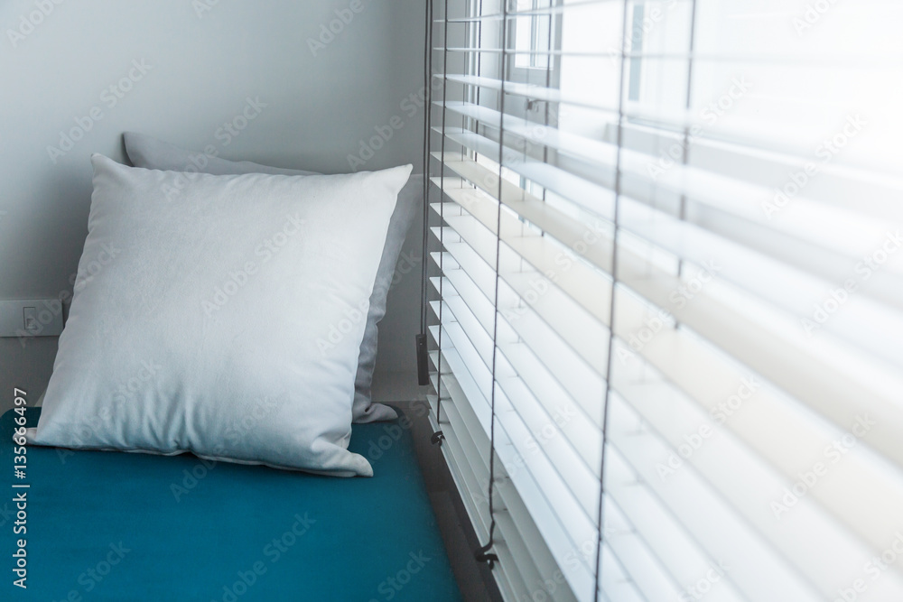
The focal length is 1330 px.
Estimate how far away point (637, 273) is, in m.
1.096
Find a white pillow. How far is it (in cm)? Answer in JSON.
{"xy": [219, 318], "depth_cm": 169.0}
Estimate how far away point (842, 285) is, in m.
0.902
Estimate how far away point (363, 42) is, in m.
2.058
